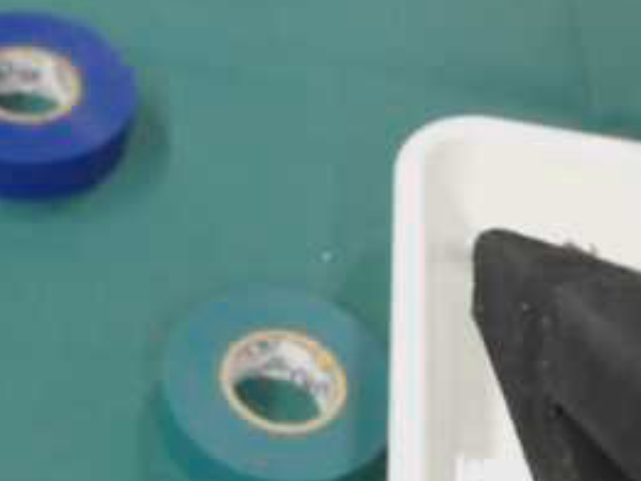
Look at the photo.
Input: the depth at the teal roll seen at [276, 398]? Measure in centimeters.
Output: about 46.2 cm
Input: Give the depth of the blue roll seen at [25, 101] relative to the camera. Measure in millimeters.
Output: about 524 mm
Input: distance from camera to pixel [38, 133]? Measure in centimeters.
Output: about 49.6 cm
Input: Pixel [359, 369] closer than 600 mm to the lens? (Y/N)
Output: Y
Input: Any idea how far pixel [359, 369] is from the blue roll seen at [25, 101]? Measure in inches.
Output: about 6.0 in
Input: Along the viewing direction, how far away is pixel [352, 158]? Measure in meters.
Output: about 0.542 m
